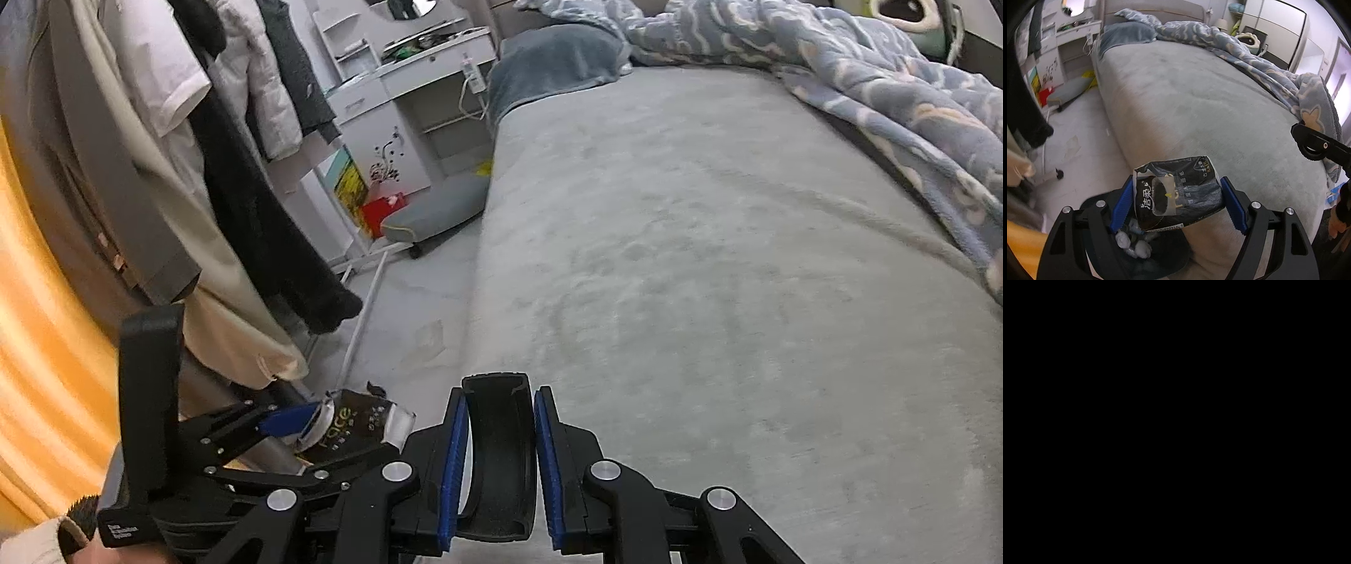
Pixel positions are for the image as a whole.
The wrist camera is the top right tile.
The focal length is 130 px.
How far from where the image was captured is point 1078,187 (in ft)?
1.566

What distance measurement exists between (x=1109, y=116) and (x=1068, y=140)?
0.352 m

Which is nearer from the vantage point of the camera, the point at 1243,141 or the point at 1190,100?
the point at 1243,141

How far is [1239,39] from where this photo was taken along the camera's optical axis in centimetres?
138.1

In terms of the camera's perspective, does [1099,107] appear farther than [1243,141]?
Yes

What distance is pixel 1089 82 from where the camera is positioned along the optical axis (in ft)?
3.165

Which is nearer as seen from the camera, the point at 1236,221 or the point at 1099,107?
the point at 1236,221

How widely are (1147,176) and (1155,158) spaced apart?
125 millimetres

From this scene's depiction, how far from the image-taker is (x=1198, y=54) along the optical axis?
1.871 ft

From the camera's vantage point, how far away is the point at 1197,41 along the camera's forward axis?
2.462ft

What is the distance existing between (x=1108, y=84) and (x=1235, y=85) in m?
0.492

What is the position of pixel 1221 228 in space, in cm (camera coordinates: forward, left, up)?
(13.8, -5.5, -11.0)

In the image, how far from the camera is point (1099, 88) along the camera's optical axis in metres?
0.720

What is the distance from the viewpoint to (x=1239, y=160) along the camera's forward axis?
17.4 centimetres

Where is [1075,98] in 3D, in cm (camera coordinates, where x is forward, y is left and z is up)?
(87.5, 92.3, 39.8)

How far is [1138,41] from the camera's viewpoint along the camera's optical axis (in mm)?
658

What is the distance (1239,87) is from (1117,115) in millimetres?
398
